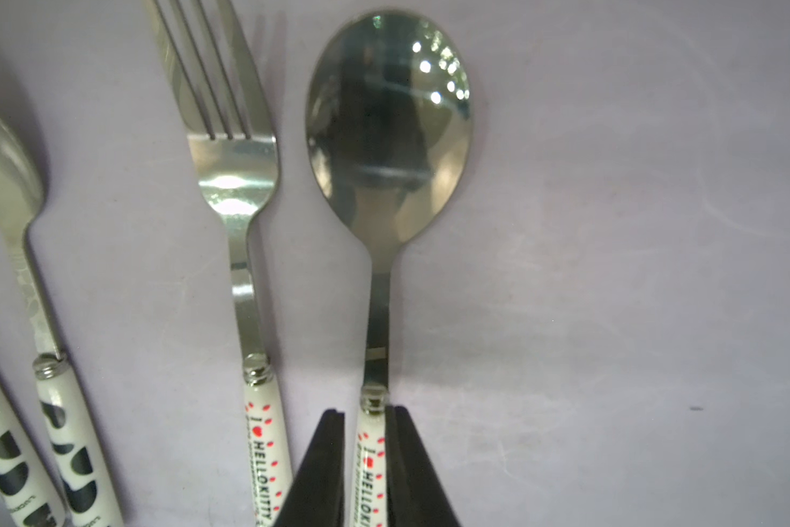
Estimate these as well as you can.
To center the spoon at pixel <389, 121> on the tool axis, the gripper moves 0.5 cm right and 7.1 cm up.
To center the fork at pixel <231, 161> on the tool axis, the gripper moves 3.5 cm left and 6.0 cm up.
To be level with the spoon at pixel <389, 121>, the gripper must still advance 2.0 cm.
